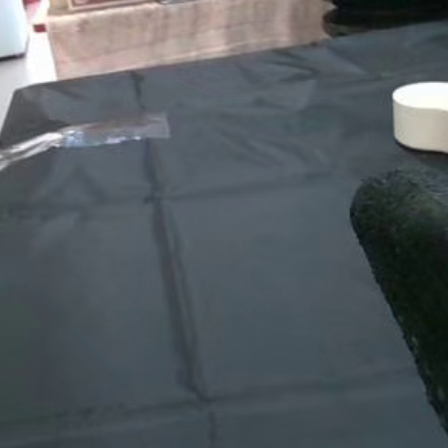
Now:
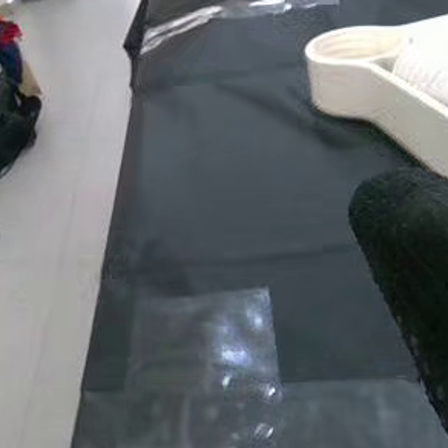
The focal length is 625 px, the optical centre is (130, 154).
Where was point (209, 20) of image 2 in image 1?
[49, 148]
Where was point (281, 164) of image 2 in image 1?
[78, 312]
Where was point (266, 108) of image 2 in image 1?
[80, 247]
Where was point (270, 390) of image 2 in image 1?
out of view
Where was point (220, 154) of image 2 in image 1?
[26, 298]
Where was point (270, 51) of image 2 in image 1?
[98, 185]
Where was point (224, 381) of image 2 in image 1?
out of view
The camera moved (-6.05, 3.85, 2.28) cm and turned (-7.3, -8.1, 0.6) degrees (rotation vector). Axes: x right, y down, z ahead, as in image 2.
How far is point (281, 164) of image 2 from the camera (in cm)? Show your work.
Same point in image 1: (78, 312)
Lens distortion: small
Corrected for the turn = (78, 312) rotated by (7.3, 8.1, -0.6) degrees = (168, 229)
Parallax in x = 168 - 281 = -113 px
Pixels from centre = 168 - 130 = 38 px
Depth = (focal length * move right - pixels from centre * move ahead) / parallax = (625 * (-6.05) - 38 * 2.28) / (-113) = (-3781.25 - 86.64) / (-113) = -3867.89 / (-113) = 34.2 cm
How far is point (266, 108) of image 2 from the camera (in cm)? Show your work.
Same point in image 1: (80, 247)
Lens distortion: small
Corrected for the turn = (80, 247) rotated by (7.3, 8.1, -0.6) degrees = (169, 167)
Parallax in x = 169 - 266 = -97 px
Pixels from centre = 169 - 130 = 39 px
Depth = (focal length * move right - pixels from centre * move ahead) / parallax = (625 * (-6.05) - 39 * 2.28) / (-97) = (-3781.25 - 88.92) / (-97) = -3870.17 / (-97) = 39.9 cm
